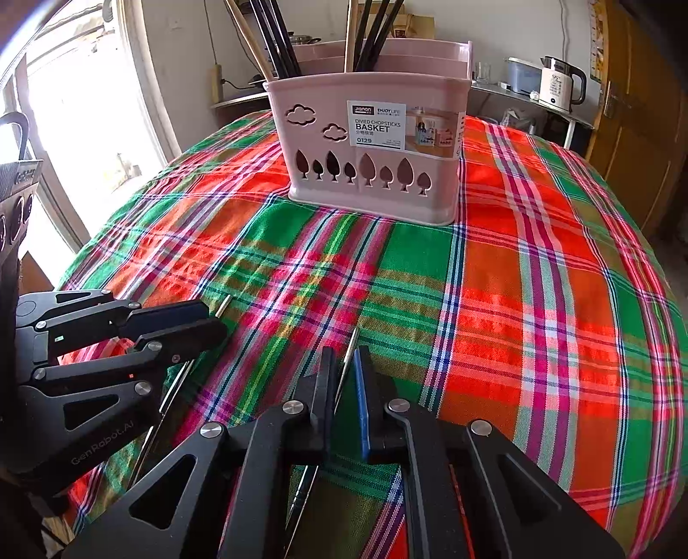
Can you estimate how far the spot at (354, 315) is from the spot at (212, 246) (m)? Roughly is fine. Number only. 0.13
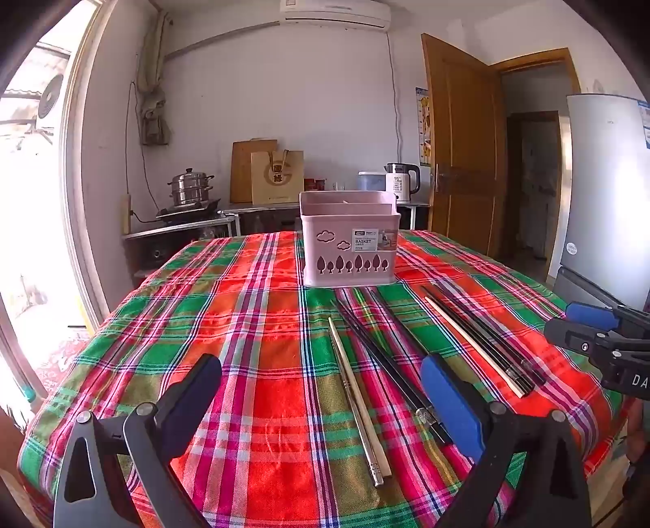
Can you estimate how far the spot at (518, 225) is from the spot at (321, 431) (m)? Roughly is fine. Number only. 3.76
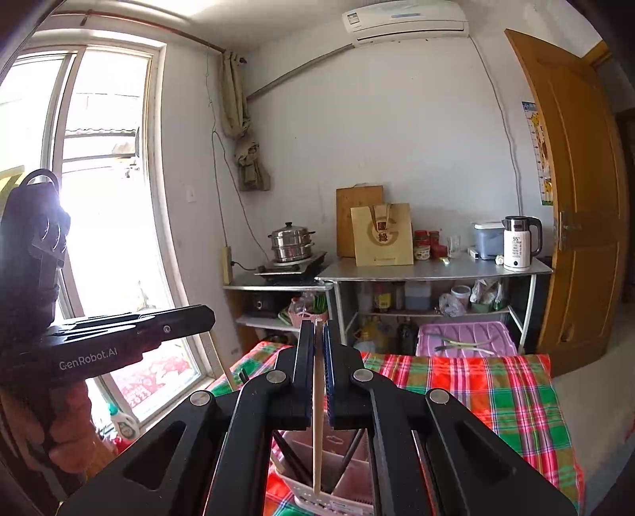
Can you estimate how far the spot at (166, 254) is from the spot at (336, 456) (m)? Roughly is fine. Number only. 1.35
